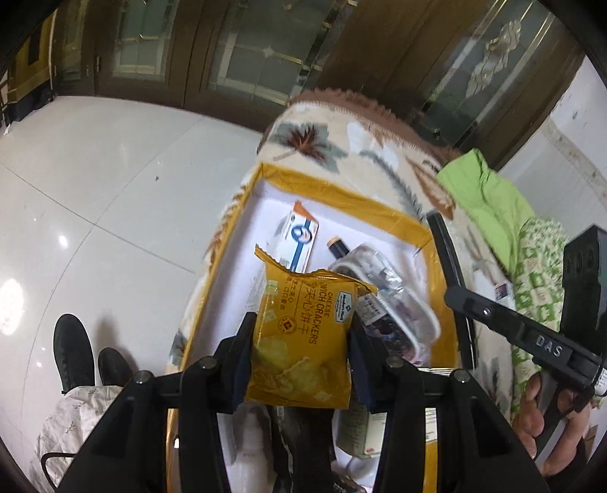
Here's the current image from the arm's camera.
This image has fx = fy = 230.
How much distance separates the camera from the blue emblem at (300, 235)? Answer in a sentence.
In this image, the depth of the blue emblem at (300, 235) is roughly 0.205m.
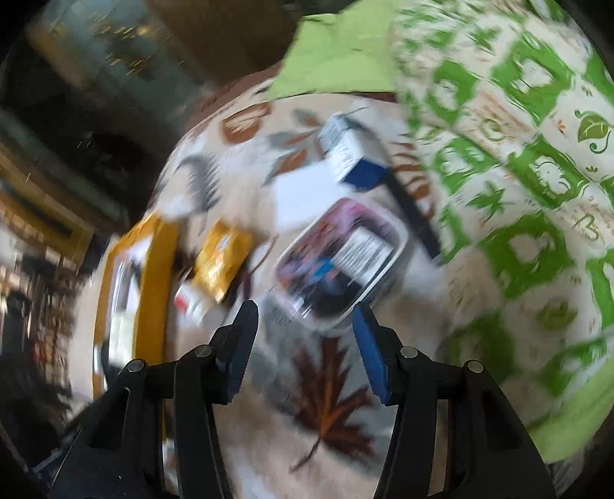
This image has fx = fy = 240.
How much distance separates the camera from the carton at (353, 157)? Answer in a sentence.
In this image, the depth of the carton at (353, 157) is roughly 0.177m.
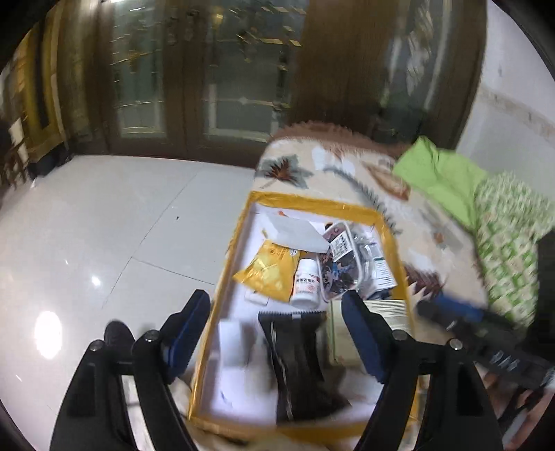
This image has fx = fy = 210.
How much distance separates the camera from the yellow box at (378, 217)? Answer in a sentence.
In this image, the depth of the yellow box at (378, 217) is roughly 0.319m.
